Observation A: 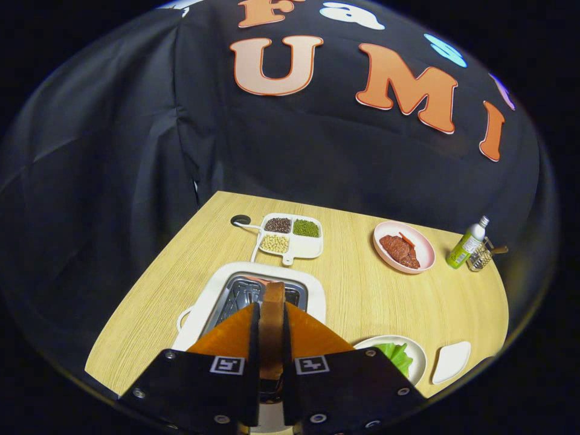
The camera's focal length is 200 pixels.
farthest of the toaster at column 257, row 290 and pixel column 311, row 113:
Pixel column 311, row 113
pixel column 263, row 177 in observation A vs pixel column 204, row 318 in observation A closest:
Pixel column 204, row 318 in observation A
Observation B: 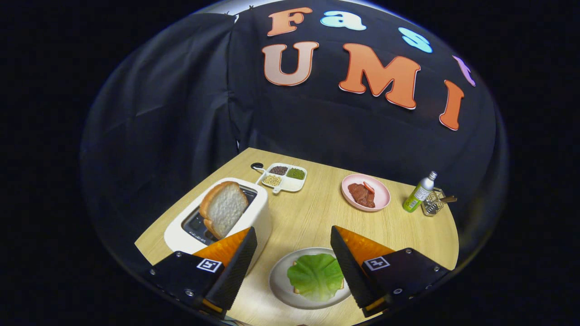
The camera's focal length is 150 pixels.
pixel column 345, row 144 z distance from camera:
70.3 cm
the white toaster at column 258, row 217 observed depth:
22.7 cm
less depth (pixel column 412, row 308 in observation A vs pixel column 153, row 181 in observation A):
Pixel column 412, row 308 in observation A
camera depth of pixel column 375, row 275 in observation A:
40.7 cm
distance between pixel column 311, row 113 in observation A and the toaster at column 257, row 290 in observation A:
61.8 cm
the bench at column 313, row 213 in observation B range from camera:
42.8 cm
